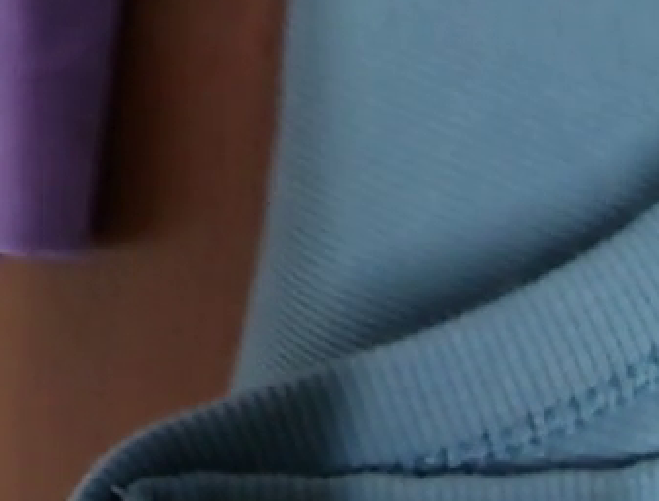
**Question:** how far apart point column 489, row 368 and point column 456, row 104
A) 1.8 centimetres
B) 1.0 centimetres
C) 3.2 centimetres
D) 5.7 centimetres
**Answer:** C

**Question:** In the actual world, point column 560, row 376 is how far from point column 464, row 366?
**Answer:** 1.1 centimetres.

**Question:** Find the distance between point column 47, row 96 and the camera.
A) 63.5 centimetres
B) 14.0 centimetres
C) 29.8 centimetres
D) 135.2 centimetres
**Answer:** B

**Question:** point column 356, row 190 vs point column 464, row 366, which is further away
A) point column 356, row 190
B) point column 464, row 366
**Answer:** A

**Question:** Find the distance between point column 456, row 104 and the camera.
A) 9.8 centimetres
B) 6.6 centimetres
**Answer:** A

